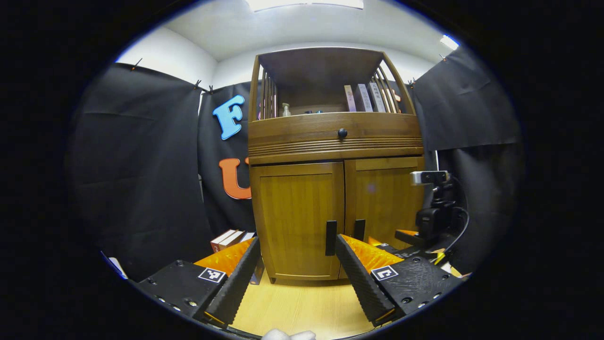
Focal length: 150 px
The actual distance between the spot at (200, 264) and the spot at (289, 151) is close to 354 millimeters.
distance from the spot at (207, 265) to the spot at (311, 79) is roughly 835 millimeters
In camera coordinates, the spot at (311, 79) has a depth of 629 millimeters.
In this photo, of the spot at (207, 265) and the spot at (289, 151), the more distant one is the spot at (289, 151).
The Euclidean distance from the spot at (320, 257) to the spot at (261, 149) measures 411 millimeters.
